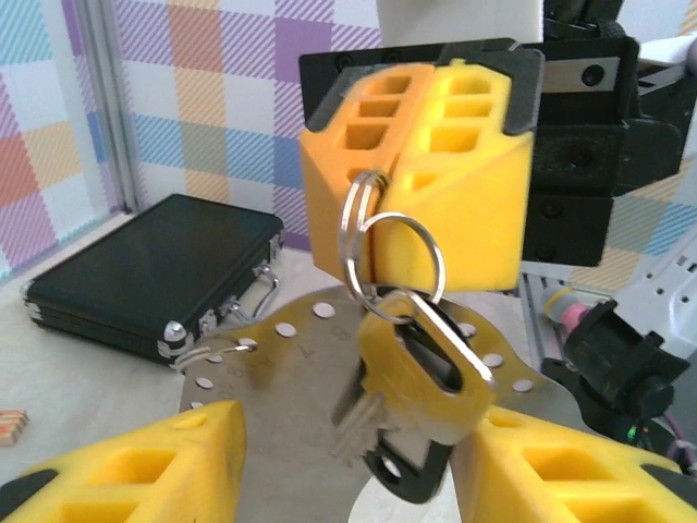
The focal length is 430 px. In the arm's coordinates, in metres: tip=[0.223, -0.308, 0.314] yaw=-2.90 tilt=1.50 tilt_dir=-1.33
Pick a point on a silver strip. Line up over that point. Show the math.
Silver strip: pixel (562, 73)
Going straight down, the gripper lands at: (345, 424)
Error right in the image ≈ 0.060 m
Error up in the image ≈ 0.075 m
Image right, in the arm's axes = (cos(yaw), sin(yaw)) = (cos(-2.90), sin(-2.90)) = (-0.971, -0.239)
Image up, in the arm's axes = (-sin(yaw), cos(yaw)) = (0.239, -0.971)
Move = error right * image right + error up * image up = 0.060 * (-0.971, -0.239) + 0.075 * (0.239, -0.971) = (-0.040, -0.087) m
New position = tip + move = (0.223, -0.308) + (-0.040, -0.087) = (0.183, -0.395) m
Length of the move = sqrt((-0.040)^2 + (-0.087)^2) = 0.096 m
Lined up to begin with (within 0.02 m)? 0.096 >= 0.02, so no
